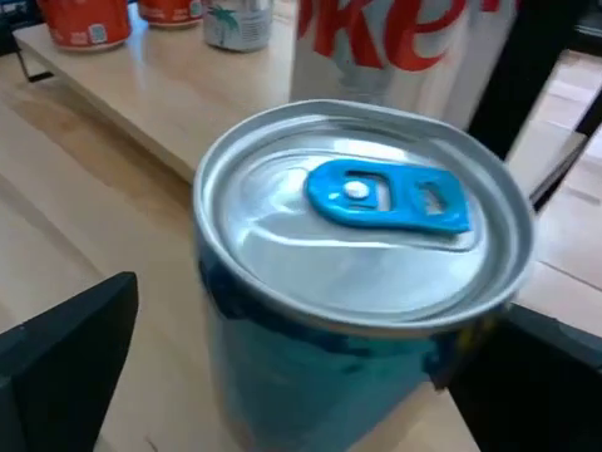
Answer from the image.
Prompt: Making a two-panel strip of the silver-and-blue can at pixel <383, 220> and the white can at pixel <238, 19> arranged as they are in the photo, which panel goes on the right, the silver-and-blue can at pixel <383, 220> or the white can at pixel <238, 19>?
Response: the silver-and-blue can

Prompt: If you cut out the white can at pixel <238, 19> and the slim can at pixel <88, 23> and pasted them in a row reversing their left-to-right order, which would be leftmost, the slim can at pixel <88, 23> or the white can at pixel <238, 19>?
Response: the white can

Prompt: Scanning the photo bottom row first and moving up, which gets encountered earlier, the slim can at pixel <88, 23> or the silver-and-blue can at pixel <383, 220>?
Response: the silver-and-blue can

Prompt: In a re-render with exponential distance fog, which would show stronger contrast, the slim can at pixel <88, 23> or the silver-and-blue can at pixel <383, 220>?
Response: the silver-and-blue can

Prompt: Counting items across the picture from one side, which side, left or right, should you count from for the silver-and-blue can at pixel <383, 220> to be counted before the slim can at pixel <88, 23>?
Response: right

